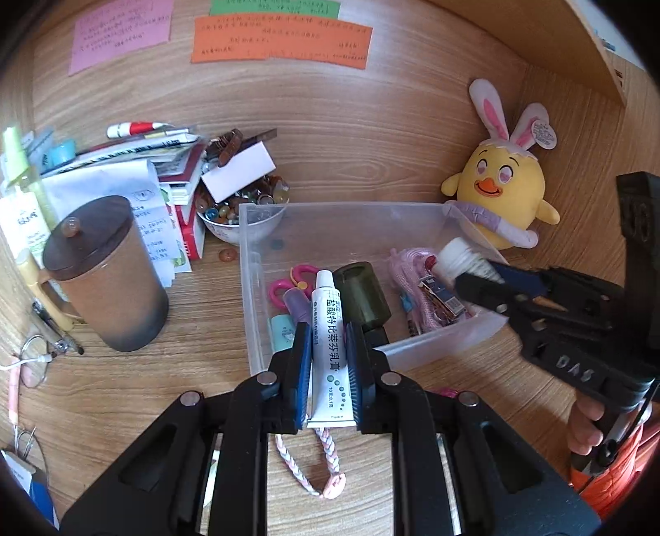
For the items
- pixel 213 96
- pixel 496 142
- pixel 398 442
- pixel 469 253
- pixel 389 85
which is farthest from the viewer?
pixel 496 142

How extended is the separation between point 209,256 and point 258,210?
9.5cm

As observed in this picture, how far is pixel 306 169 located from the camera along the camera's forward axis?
1.070ft

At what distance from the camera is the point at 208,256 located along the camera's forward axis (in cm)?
27.1

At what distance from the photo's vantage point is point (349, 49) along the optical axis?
22.0 cm

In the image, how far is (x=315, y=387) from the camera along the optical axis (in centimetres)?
10.4

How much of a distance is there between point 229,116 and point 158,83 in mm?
105

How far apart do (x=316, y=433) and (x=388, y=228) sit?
224 millimetres

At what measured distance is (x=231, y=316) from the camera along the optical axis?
8.76 inches

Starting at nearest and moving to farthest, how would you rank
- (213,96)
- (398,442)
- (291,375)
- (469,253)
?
(398,442), (291,375), (469,253), (213,96)

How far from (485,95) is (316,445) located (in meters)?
0.483

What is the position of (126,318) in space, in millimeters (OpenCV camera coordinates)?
(-159, 40, 147)

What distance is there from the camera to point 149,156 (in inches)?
5.57

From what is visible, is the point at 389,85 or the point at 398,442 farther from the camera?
the point at 389,85

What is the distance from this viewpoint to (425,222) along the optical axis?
0.297 m

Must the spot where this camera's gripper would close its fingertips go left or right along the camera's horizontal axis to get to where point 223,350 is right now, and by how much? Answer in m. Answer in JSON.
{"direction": "left", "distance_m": 0.091}

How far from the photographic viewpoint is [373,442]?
6.22 inches

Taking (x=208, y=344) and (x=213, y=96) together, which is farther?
(x=213, y=96)

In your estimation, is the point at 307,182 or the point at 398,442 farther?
the point at 307,182

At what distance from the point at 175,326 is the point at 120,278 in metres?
0.085

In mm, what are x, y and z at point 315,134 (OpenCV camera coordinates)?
(-19, -171, 295)

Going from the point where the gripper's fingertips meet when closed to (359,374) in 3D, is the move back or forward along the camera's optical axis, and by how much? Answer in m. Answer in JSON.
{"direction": "back", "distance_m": 0.051}

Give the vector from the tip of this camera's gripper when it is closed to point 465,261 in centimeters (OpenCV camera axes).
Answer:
(9.1, -3.9, 2.2)

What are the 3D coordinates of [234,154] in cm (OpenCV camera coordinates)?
(-9.2, -10.7, 21.3)

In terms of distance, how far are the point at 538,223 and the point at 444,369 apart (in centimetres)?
33.5

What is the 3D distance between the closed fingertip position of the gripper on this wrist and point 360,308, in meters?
0.076

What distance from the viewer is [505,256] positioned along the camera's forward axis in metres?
0.364
